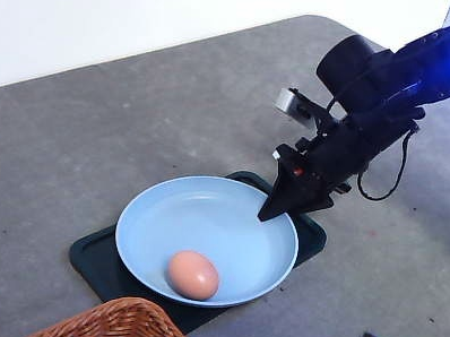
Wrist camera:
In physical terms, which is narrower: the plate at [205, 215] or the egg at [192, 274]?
the egg
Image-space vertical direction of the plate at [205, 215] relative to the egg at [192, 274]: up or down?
up
